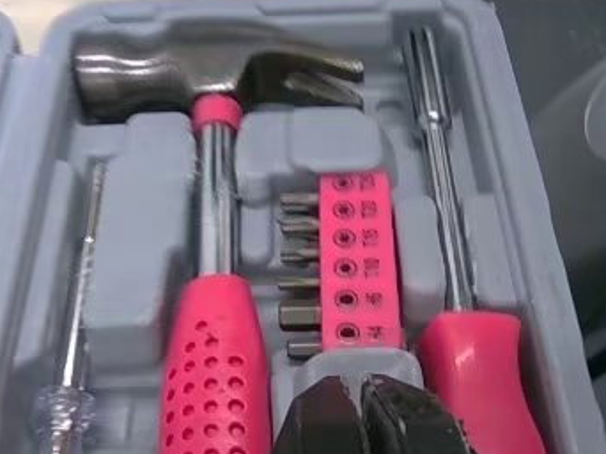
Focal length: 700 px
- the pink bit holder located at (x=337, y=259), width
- Close to 1.6 centimeters.
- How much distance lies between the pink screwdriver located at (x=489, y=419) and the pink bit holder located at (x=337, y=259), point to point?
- Around 4.7 centimeters, point to point.
